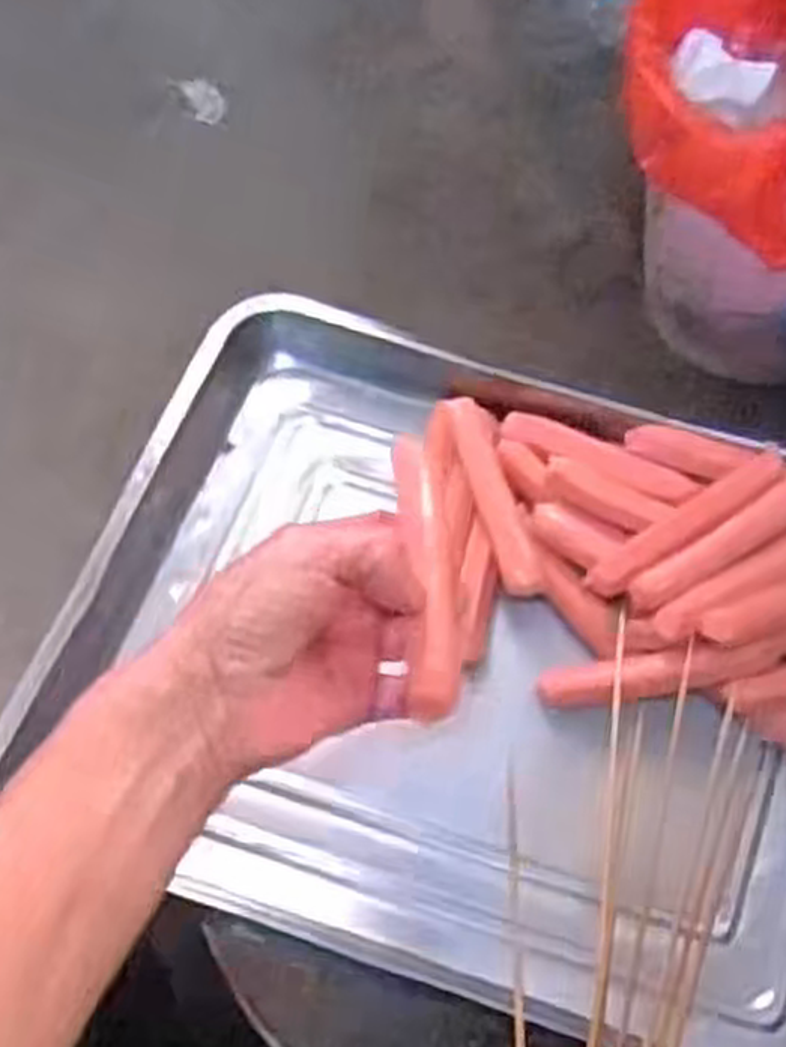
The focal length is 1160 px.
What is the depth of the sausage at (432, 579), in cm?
45.2
